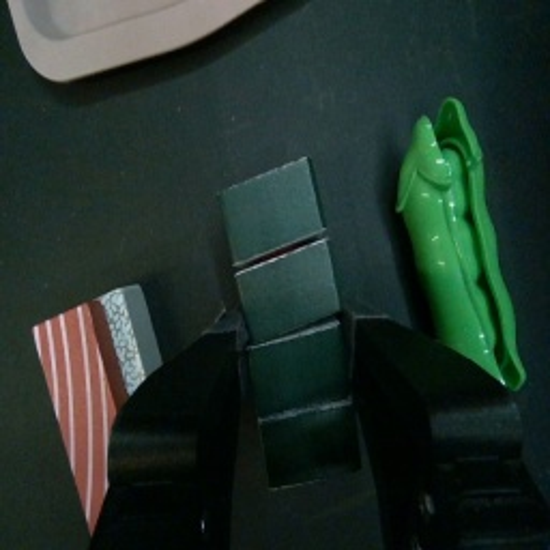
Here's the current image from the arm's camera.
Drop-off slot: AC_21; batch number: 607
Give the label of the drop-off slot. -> AC_21
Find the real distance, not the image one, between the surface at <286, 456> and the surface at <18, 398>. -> 13.4 cm
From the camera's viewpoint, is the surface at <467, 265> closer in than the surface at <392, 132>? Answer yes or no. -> yes
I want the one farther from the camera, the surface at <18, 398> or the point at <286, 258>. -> the surface at <18, 398>
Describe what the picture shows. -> A black gripper is around a row of dark green block-like pieces, with a striped reddish piece, a shiny green pod and part of a beige tray-like object on a dark surface.
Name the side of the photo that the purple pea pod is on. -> Right side, but it's green
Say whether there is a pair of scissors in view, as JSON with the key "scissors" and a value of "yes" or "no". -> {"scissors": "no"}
